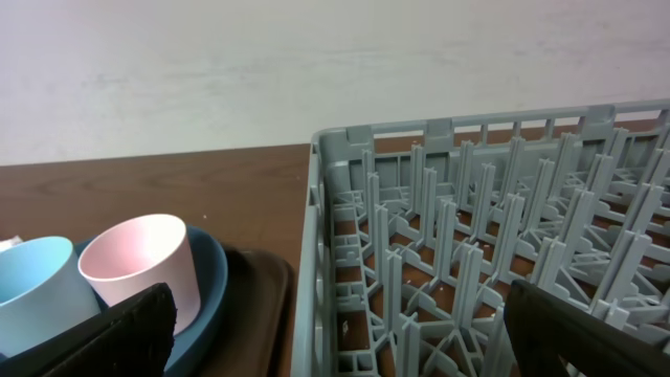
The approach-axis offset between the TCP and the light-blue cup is 10.5 cm.
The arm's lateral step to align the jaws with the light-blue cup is 19.6 cm to the left.
